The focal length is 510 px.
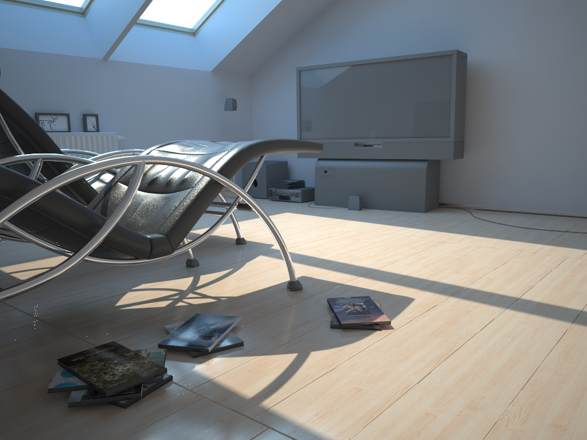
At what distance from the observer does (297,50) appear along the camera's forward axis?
19.7 ft

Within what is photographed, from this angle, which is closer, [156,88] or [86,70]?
[86,70]

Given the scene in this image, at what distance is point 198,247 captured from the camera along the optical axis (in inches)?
135

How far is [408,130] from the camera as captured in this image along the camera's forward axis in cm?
476

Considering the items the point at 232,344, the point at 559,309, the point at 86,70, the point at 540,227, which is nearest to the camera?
the point at 232,344

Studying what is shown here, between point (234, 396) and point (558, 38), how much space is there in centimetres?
421

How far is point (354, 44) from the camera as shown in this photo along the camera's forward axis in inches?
216

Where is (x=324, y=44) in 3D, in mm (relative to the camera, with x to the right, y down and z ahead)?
(347, -1979, 5745)

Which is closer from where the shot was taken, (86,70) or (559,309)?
(559,309)

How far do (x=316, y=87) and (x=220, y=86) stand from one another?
143 centimetres

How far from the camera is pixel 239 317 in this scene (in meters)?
1.98

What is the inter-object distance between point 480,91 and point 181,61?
10.5 ft

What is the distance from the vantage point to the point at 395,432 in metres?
1.25

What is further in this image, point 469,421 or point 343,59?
point 343,59

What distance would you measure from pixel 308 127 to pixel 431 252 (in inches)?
104

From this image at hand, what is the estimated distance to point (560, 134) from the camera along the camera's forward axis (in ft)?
14.2

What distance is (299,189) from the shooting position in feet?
18.4

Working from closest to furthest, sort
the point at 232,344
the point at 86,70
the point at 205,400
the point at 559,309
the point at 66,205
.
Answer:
the point at 205,400 < the point at 66,205 < the point at 232,344 < the point at 559,309 < the point at 86,70

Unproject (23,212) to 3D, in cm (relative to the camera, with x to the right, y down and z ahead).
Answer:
(-86, -2, 162)

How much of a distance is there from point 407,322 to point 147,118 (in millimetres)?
4220

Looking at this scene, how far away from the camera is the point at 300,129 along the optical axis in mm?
5440

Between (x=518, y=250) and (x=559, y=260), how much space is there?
0.31 meters

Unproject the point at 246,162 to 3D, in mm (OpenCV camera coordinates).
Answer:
(-199, -245, 2161)
